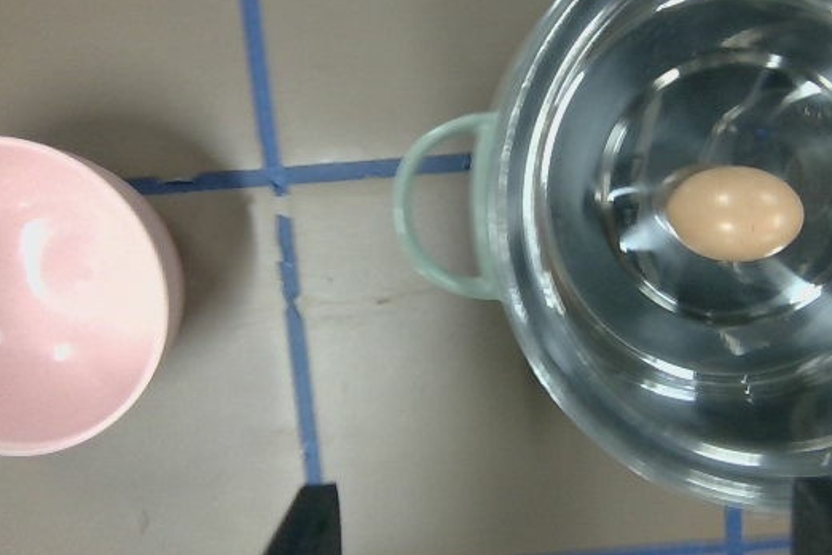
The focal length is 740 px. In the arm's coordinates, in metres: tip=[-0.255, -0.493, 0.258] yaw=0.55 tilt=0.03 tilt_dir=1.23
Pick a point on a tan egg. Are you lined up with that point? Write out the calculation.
Tan egg: pixel (733, 214)
Where the gripper would land: (532, 358)
Gap right in the picture ≈ 0.092 m
Gap up in the picture ≈ 0.048 m
Picture right, in the arm's axes = (cos(yaw), sin(yaw)) = (cos(0.55), sin(0.55)) = (0.853, 0.523)
Picture up, in the arm's axes = (-sin(yaw), cos(yaw)) = (-0.523, 0.853)
Move = gap right × picture right + gap up × picture up = 0.092 × (0.853, 0.523) + 0.048 × (-0.523, 0.853) = (0.053, 0.089) m
New position = tip + move = (-0.255, -0.493) + (0.053, 0.089) = (-0.202, -0.404) m
Length of the move = √(0.053² + 0.089²) = 0.104 m
Lined up (within 0.02 m)? 0.104 ≥ 0.02, so no
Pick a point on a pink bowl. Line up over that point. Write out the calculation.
Pink bowl: pixel (86, 283)
Where the gripper would land: (532, 358)
Gap right in the picture ≈ -0.234 m
Gap up in the picture ≈ 0.012 m
Picture right, in the arm's axes = (cos(yaw), sin(yaw)) = (cos(0.55), sin(0.55)) = (0.853, 0.523)
Picture up, in the arm's axes = (-sin(yaw), cos(yaw)) = (-0.523, 0.853)
Move = gap right × picture right + gap up × picture up = -0.234 × (0.853, 0.523) + 0.012 × (-0.523, 0.853) = (-0.206, -0.112) m
New position = tip + move = (-0.255, -0.493) + (-0.206, -0.112) = (-0.461, -0.605) m
Length of the move = √((-0.206)² + (-0.112)²) = 0.234 m
Lined up to begin with (within 0.02 m)? 0.234 ≥ 0.02, so no
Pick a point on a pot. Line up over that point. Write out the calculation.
Pot: pixel (802, 24)
Where the gripper would land: (532, 358)
Gap right in the picture ≈ 0.128 m
Gap up in the picture ≈ 0.133 m
Picture right, in the arm's axes = (cos(yaw), sin(yaw)) = (cos(0.55), sin(0.55)) = (0.853, 0.523)
Picture up, in the arm's axes = (-sin(yaw), cos(yaw)) = (-0.523, 0.853)
Move = gap right × picture right + gap up × picture up = 0.128 × (0.853, 0.523) + 0.133 × (-0.523, 0.853) = (0.040, 0.180) m
New position = tip + move = (-0.255, -0.493) + (0.040, 0.180) = (-0.215, -0.313) m
Length of the move = √(0.040² + 0.180²) = 0.184 m
Lined up to begin with (within 0.02 m)? 0.184 ≥ 0.02, so no
